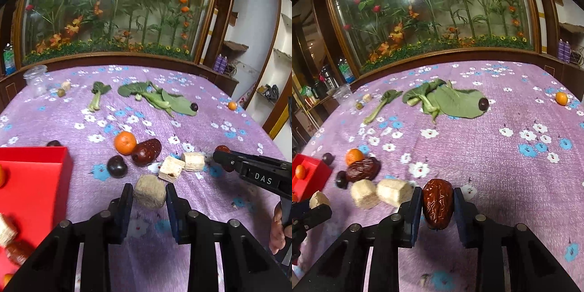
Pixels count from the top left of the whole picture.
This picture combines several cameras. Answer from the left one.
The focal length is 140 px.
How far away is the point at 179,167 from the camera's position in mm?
166

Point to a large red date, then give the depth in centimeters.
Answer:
[146,151], 18.0 centimeters

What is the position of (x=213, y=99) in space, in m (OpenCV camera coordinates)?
(0.247, -0.174, 0.449)

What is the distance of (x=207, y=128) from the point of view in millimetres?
298

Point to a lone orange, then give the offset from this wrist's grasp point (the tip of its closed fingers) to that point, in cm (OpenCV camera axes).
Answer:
(232, 105), offset (30.6, -18.7, 28.2)

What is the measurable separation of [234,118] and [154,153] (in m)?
0.34

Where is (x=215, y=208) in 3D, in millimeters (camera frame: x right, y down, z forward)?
(96, 85, 159)

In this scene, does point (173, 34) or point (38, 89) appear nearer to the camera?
point (38, 89)

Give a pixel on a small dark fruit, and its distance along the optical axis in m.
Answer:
[194,106], 0.338 m

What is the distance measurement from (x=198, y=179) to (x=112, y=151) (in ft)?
0.44

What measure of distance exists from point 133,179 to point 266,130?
1437 millimetres

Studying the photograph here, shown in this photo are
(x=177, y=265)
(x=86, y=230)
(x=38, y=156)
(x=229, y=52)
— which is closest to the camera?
(x=86, y=230)

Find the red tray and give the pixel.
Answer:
[26, 155]

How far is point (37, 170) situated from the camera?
0.504ft

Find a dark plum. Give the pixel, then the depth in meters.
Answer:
[117,166], 0.166 meters

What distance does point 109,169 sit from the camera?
0.546 feet

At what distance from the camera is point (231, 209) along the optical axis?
0.16m

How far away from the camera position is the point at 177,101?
1.185ft

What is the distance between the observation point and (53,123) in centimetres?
23.0

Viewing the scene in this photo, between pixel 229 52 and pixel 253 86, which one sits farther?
pixel 229 52

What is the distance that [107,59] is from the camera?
99.6 centimetres

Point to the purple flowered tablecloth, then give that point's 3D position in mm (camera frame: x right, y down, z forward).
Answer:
(195, 134), at (99, -23, 268)

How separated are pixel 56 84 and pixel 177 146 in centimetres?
43.9
